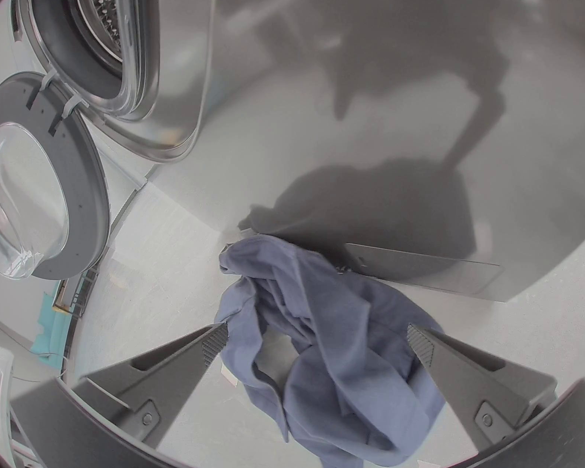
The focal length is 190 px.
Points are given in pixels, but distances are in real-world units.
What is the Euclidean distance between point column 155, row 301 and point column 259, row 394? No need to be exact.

approx. 50 centimetres

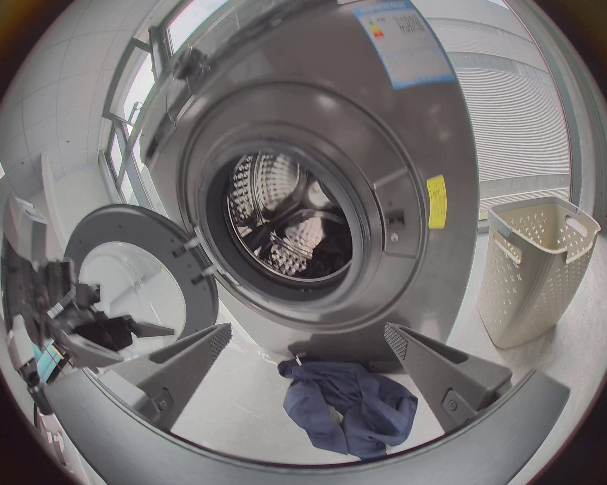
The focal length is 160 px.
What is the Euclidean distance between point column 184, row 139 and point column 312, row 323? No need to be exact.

approx. 44 centimetres

